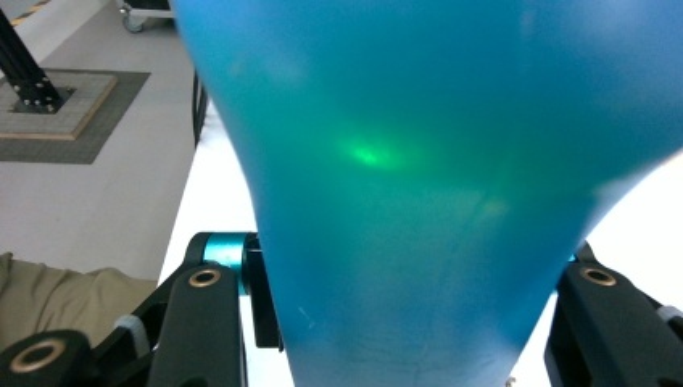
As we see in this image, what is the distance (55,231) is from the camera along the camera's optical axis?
101.4 cm

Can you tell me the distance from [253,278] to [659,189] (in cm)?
44.0

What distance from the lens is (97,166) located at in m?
1.183

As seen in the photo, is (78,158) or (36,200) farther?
(78,158)

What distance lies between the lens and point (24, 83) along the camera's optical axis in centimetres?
121.6

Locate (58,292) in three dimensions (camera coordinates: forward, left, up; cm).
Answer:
(35.8, 29.1, -10.3)

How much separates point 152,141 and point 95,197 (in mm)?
287

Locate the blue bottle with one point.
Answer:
(418, 176)

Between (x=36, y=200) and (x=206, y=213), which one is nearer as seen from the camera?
(x=206, y=213)

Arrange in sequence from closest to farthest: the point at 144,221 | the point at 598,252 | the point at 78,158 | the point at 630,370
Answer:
the point at 630,370 → the point at 598,252 → the point at 144,221 → the point at 78,158

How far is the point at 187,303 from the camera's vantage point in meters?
0.062

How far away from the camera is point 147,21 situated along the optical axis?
1893 millimetres

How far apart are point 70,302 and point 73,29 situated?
2057mm

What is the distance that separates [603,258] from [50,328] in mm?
504

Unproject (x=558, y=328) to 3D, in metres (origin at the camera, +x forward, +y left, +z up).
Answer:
(0.073, -0.046, -0.028)

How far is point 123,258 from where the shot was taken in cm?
97.2

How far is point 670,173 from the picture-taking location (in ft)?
1.230

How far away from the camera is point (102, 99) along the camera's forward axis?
139.6 cm
